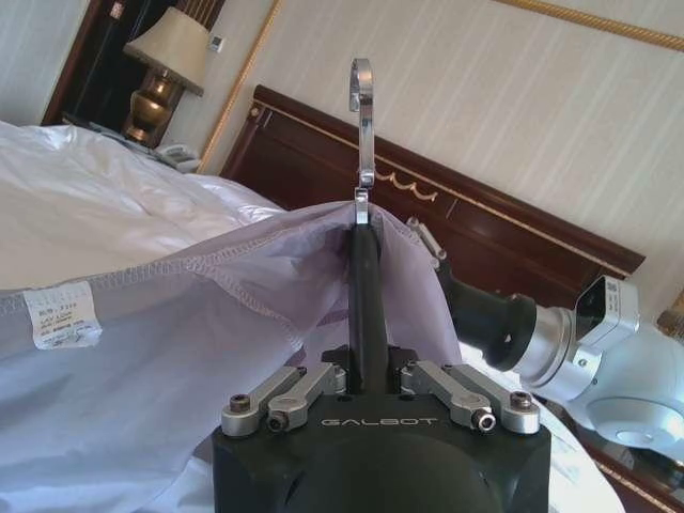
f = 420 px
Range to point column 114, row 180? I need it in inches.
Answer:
About 47.1in.
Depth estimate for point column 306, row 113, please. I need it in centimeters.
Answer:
Close to 212.2cm.
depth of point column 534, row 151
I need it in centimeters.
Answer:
Looks like 176.5cm.
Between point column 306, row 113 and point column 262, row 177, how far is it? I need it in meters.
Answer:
The distance is about 0.403m.
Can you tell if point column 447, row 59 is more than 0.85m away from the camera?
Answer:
yep
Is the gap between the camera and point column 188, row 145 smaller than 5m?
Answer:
yep
